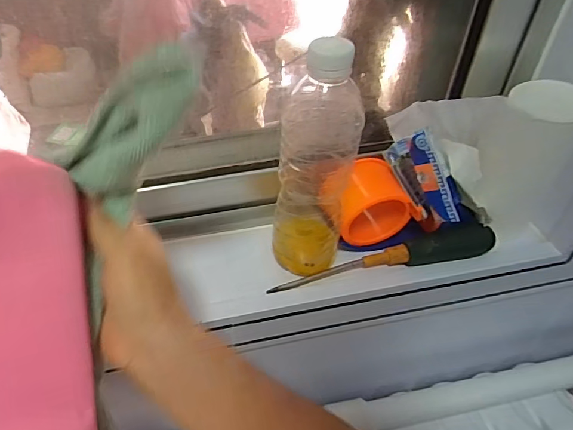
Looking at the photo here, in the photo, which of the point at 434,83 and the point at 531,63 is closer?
the point at 531,63

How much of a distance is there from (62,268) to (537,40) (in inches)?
18.07

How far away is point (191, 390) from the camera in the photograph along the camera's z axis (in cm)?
28.7

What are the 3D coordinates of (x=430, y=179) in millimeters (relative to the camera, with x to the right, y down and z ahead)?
(123, -33, 412)

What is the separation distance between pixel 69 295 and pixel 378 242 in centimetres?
31.0

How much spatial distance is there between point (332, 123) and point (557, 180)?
23.2cm

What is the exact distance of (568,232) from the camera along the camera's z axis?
18.96 inches

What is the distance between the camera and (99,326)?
0.284m

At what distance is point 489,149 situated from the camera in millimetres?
458

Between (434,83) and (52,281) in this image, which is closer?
(52,281)

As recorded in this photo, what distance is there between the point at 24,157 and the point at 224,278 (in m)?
0.248

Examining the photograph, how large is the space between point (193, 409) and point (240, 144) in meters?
0.349

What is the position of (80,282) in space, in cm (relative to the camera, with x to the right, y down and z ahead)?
(-12.8, 4.2, 25.8)

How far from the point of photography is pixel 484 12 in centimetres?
42.3

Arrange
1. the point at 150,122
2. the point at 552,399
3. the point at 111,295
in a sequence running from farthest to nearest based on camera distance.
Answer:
the point at 552,399 → the point at 111,295 → the point at 150,122

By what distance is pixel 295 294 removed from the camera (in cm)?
43.3

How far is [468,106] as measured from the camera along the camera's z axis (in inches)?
17.35

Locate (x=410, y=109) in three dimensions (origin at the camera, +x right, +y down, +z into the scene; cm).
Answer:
(12.1, -10.8, 46.7)

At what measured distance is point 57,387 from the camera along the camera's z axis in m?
0.255

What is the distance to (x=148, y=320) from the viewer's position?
0.268 m

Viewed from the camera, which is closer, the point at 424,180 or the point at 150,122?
the point at 150,122

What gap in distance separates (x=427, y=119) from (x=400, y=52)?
0.340 m

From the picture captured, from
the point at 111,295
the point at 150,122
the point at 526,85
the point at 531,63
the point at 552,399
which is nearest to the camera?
the point at 150,122
